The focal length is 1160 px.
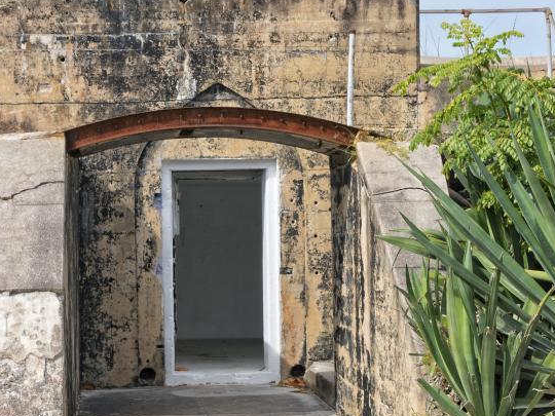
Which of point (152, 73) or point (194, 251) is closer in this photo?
point (152, 73)

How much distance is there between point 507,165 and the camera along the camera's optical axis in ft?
21.6

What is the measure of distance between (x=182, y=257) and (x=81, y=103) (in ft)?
29.2

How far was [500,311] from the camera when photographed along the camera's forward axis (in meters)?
6.07

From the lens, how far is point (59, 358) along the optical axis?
6.17m

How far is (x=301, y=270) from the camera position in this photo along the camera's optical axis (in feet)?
35.0

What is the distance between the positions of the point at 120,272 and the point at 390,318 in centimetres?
395

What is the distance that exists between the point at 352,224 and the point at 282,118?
107cm

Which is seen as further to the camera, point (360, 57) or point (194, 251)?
point (194, 251)

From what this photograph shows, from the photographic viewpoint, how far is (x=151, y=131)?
7.65 m

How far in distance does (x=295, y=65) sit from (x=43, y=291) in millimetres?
2426

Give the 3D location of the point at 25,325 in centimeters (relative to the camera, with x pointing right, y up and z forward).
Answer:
(-136, -63, 623)

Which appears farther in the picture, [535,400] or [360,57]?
[360,57]

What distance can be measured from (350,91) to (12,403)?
318 cm

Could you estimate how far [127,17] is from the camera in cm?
755

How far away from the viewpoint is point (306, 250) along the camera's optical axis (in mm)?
10643

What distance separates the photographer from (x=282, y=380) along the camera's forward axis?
34.9ft

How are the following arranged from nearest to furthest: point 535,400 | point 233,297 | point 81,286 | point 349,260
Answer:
point 535,400 → point 349,260 → point 81,286 → point 233,297

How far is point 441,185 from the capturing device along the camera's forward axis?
734cm

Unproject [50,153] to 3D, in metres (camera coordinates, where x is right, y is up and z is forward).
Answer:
(-1.43, 0.34, 7.27)

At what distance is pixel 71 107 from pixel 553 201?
124 inches

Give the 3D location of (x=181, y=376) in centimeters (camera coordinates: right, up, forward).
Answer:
(-89, -156, 1076)

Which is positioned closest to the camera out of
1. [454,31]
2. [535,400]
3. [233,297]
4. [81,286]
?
[535,400]
